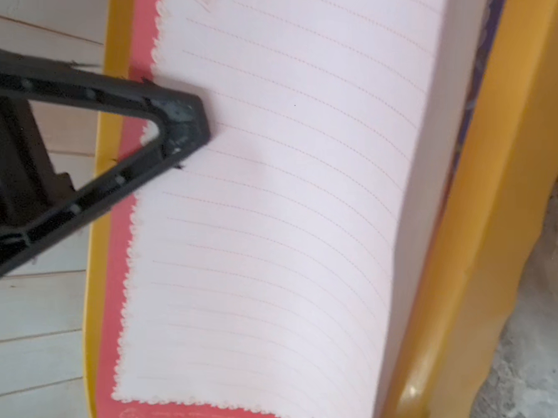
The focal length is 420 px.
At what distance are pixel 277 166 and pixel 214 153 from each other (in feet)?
0.075

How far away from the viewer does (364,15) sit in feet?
0.403

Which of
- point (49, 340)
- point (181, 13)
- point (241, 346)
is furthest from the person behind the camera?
point (49, 340)

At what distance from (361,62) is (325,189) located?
3.9 cm

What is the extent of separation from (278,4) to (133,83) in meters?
0.050

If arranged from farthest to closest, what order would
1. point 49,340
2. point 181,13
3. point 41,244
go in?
point 49,340 > point 181,13 > point 41,244

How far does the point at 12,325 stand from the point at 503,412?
1.838ft

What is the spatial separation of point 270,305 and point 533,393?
9.8cm

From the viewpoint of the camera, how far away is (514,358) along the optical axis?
0.121m

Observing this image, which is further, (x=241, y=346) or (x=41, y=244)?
(x=241, y=346)

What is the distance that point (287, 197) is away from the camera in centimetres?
15.0

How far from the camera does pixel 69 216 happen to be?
0.136m

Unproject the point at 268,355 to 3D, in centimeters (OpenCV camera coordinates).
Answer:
(-0.3, 5.5, 17.5)

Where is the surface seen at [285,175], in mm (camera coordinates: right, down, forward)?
(4, -11, 149)

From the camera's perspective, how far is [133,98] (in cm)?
14.3

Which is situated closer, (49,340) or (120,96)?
(120,96)

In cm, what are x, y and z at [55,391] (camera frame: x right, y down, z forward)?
(-26.4, 21.4, 60.4)

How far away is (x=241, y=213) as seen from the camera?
161 mm

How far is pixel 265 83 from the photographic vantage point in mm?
146

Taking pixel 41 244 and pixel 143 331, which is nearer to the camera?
pixel 41 244

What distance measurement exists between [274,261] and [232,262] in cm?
1.8

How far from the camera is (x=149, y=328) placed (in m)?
0.182

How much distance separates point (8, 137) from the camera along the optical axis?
139mm
